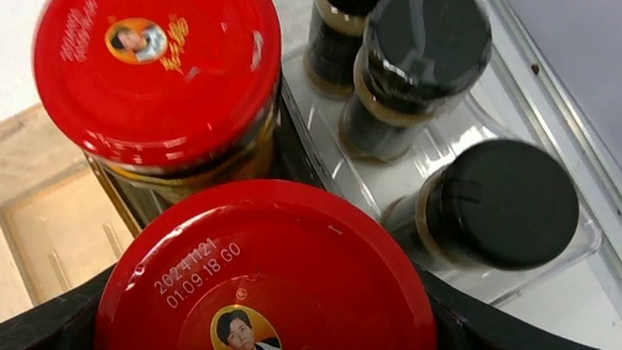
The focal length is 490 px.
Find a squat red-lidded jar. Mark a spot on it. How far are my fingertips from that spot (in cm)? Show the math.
Where the fingertips would meet: at (266, 260), depth ~ 14.9 cm
Squat red-lidded jar: at (160, 40), depth ~ 12.3 cm
Forward = object depth - fingertip depth = 12.3 - 14.9 = -2.6 cm
Right of the fingertips ~ -2.7 cm
Down from the fingertips ~ -5.9 cm
Distance = sqrt(forward**2 + right**2 + down**2) = sqrt((-2.6)**2 + (-2.7)**2 + (-5.9)**2) = 7.0 cm
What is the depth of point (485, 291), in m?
0.242
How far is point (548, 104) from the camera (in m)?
0.303
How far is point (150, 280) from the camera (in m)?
0.093
